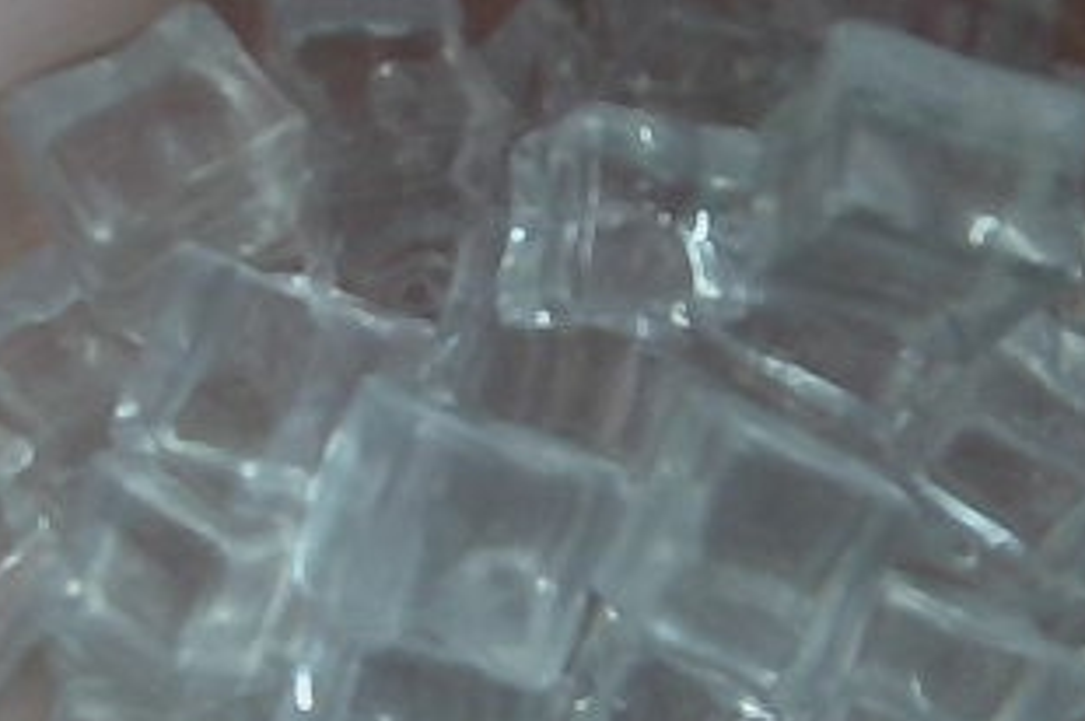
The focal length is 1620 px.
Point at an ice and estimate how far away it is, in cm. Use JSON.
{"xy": [159, 145], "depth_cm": 16.0}
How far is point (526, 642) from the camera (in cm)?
15.7
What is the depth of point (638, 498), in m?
0.156
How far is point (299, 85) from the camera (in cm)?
16.5
